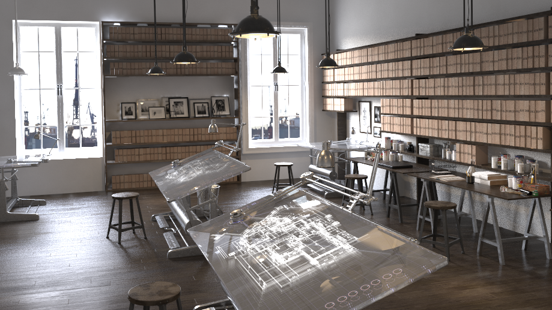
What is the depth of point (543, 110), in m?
5.343
